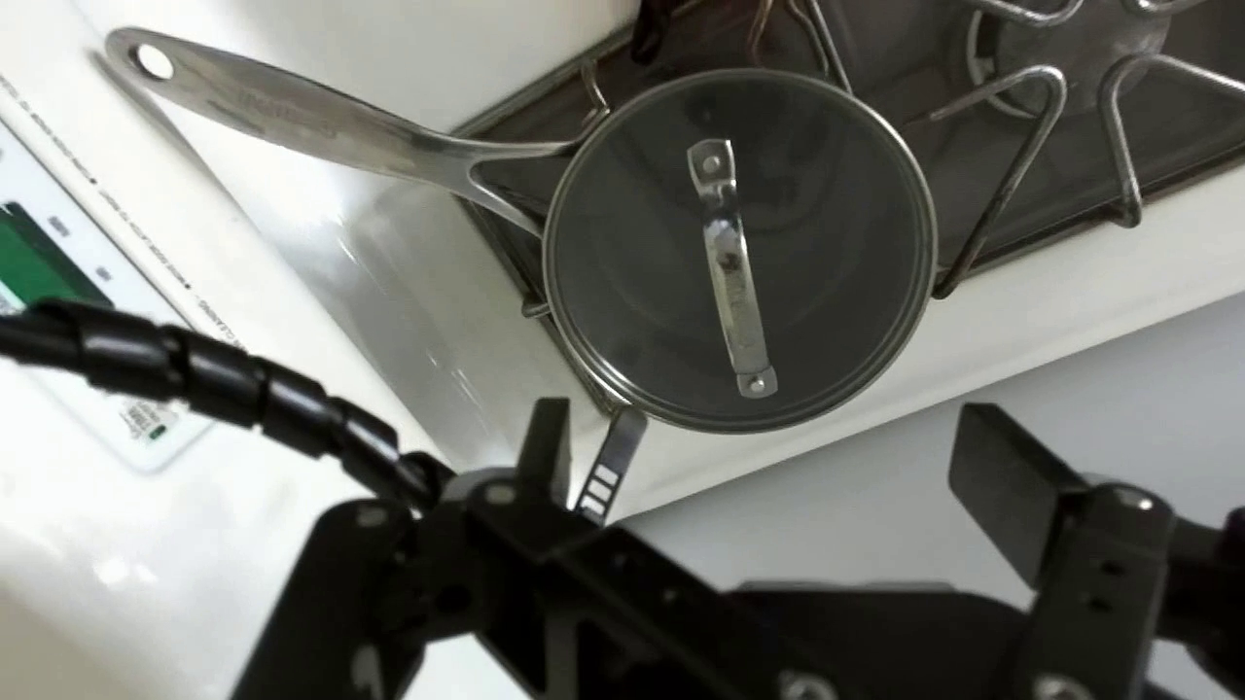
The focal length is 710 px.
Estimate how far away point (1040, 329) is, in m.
0.443
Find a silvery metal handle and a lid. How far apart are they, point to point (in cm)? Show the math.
Silvery metal handle: at (711, 157), depth ~ 28.1 cm
Lid: at (828, 191), depth ~ 30.5 cm
Gap across the image ~ 5.3 cm
Depth gap = 30.5 - 28.1 = 2.4 cm
Total distance = sqrt(gap across the image**2 + depth gap**2) = sqrt(5.3**2 + 2.4**2) = 5.8 cm
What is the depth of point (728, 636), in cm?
7.5
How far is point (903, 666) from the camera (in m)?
0.082
